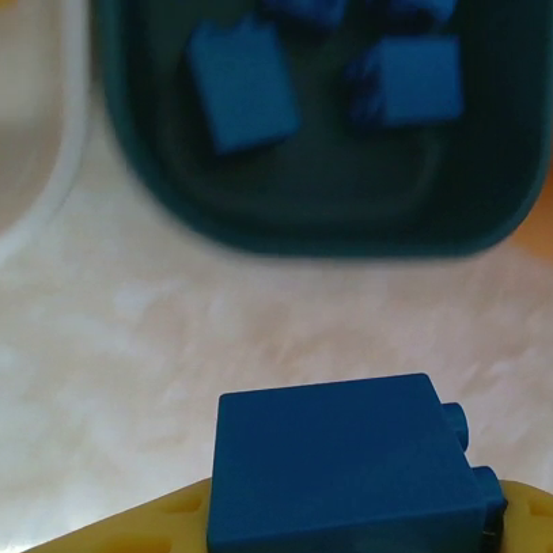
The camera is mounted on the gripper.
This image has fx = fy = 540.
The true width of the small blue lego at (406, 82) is 0.034 m.
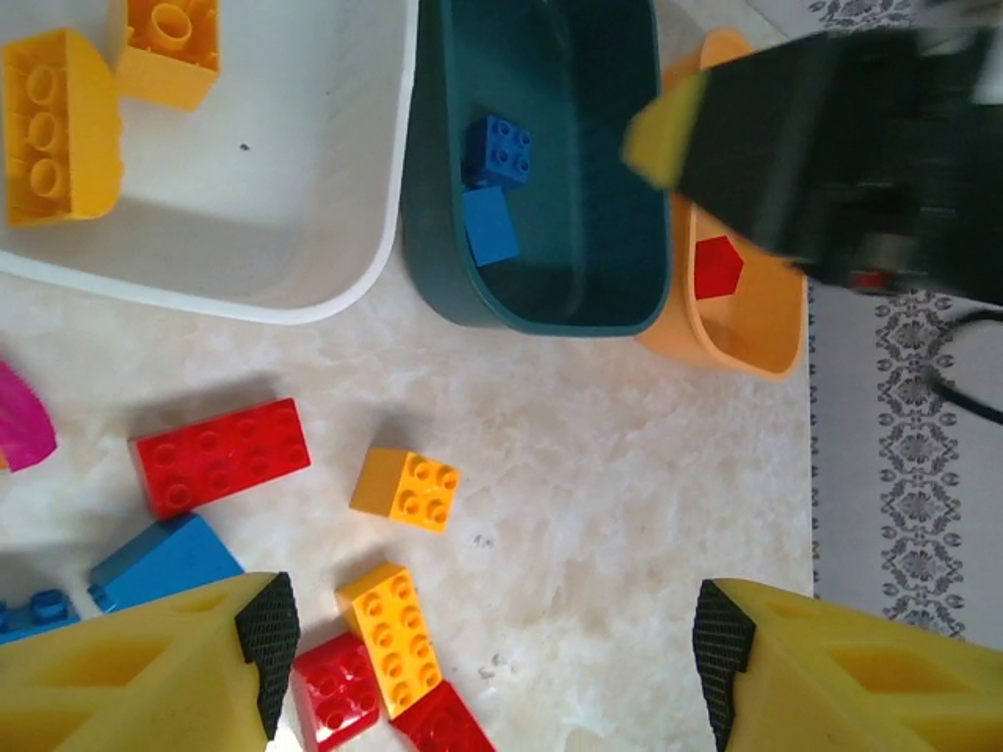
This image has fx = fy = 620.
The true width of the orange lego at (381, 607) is 0.028 m.
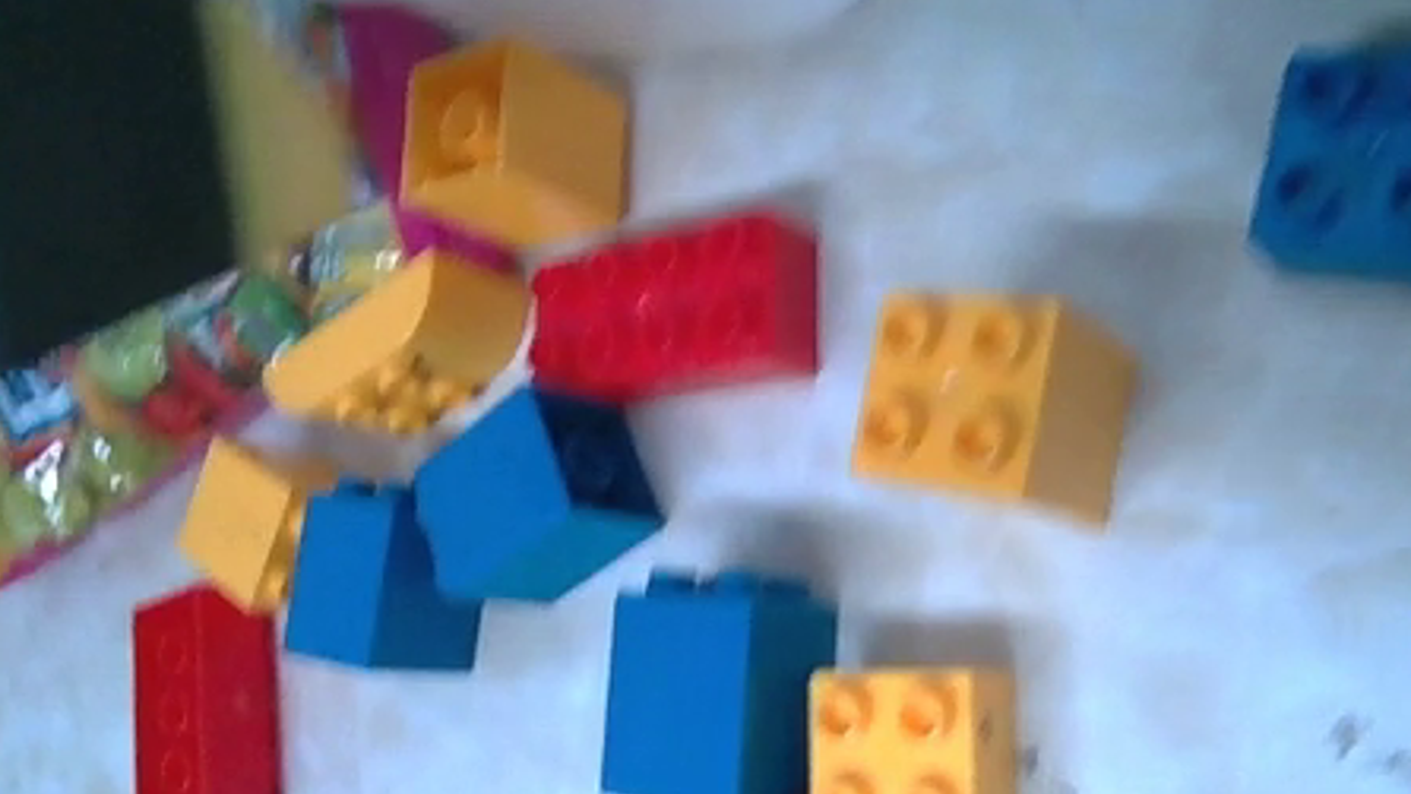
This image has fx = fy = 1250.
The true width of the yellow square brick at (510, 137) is 0.049 m.
